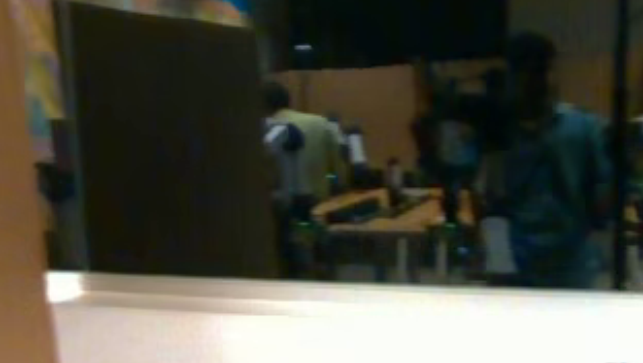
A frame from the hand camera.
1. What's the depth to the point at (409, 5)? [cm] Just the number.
347.4
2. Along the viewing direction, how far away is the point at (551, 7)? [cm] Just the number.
331.2
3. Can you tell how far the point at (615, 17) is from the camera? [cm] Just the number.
324.5
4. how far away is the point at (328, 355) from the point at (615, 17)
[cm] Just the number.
298.8
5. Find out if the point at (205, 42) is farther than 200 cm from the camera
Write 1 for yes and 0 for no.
0
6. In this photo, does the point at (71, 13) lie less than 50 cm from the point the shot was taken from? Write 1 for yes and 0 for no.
0
